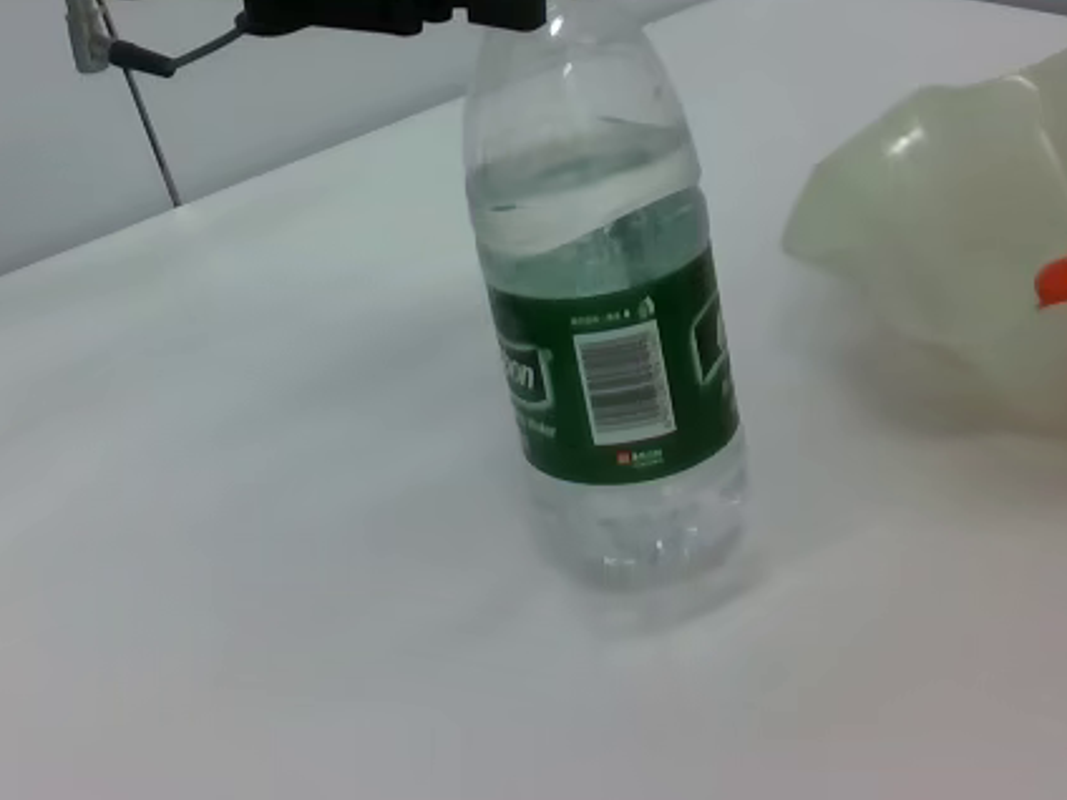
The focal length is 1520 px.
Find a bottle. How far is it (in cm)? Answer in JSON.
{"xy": [587, 210], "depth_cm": 36.7}
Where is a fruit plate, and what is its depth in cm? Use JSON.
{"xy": [944, 205], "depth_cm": 52.4}
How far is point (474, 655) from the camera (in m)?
0.42
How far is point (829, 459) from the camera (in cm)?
45.6
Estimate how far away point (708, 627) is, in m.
0.40
